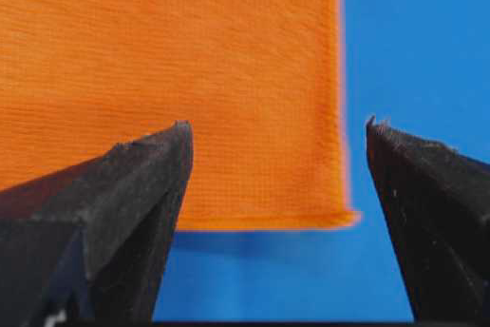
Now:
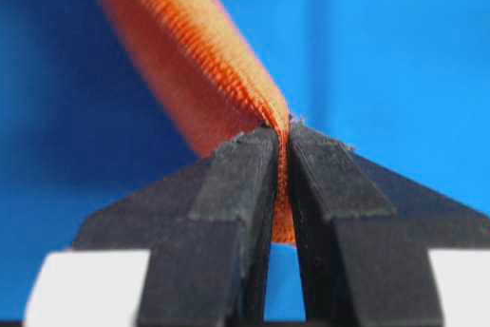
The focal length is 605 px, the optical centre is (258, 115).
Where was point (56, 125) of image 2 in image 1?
out of view
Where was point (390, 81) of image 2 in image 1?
out of view
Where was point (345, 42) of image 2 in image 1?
out of view
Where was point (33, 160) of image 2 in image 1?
out of view
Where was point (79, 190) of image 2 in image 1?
out of view
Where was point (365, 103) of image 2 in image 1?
out of view
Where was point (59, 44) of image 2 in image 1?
out of view
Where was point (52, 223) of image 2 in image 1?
out of view
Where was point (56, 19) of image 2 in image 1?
out of view
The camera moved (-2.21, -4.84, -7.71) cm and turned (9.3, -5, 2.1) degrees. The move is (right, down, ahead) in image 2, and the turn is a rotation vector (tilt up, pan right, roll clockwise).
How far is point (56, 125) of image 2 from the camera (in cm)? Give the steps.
Match in image 1: out of view, so can't triangulate
Estimated depth ≈ 29.1 cm
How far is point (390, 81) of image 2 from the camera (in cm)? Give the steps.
Match in image 1: out of view, so can't triangulate
Estimated depth ≈ 31.9 cm
